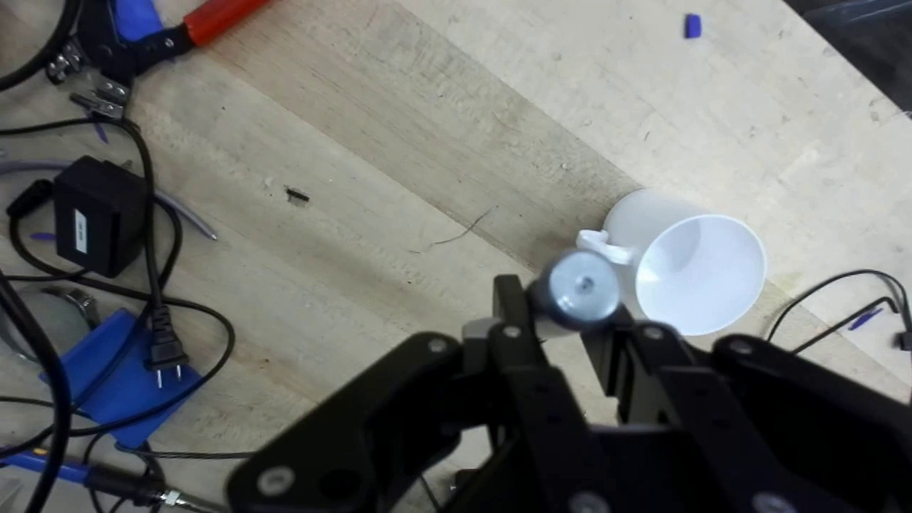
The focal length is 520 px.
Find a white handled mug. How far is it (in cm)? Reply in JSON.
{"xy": [685, 254], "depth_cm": 34.3}
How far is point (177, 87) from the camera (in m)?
0.33
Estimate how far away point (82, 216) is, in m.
0.30
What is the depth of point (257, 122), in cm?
33.5
